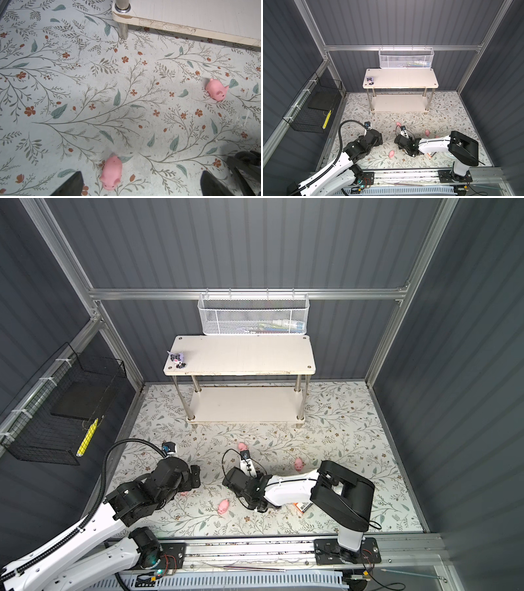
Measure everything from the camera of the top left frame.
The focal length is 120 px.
the pig at (111, 173) width estimate: 0.031 m
greater camera distance (the shelf at (213, 15), the pig at (111, 173)): the shelf
